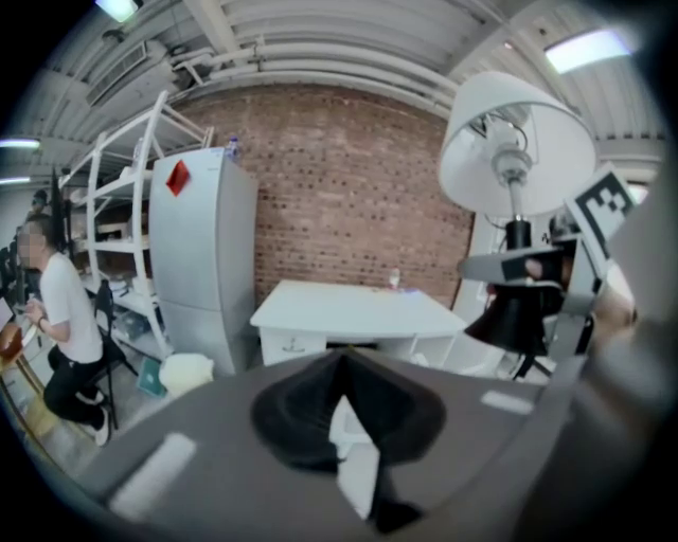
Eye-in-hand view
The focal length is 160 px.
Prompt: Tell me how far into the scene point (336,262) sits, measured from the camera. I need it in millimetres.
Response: 1354 mm

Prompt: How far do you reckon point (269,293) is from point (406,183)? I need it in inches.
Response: 61 in

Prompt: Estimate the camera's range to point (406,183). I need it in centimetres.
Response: 124 cm

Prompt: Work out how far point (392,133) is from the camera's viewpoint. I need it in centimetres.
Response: 111 cm

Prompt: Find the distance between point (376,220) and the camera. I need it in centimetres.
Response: 130 cm

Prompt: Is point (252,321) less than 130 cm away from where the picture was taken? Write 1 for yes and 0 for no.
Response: 1

